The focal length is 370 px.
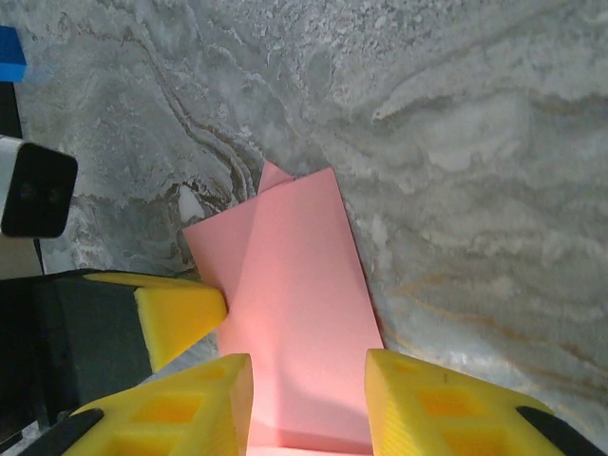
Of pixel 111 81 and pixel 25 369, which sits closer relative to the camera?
pixel 25 369

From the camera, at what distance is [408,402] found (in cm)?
6.5

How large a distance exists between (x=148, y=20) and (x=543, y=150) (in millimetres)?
171

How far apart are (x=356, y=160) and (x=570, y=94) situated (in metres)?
0.05

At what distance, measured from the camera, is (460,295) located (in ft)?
0.33

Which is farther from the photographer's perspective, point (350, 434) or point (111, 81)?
point (111, 81)

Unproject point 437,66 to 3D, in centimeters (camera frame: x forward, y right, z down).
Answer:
(9.0, 3.2, -4.0)

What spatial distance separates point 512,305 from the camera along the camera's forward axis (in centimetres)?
9.1

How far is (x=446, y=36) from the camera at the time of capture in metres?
0.09

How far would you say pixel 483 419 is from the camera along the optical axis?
0.06 meters

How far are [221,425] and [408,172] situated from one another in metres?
0.07

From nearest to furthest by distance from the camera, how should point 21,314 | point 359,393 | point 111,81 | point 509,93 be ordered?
point 509,93 < point 359,393 < point 21,314 < point 111,81

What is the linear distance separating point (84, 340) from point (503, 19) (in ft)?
0.57

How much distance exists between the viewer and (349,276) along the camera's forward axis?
12.3cm

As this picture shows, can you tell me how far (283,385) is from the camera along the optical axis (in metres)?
0.16

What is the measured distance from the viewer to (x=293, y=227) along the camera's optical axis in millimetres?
136

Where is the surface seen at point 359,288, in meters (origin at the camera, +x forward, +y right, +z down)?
(0.121, 0.018, 0.020)

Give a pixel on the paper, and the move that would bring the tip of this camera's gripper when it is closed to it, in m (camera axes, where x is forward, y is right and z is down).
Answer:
(294, 313), offset (0.053, -0.005, -0.002)
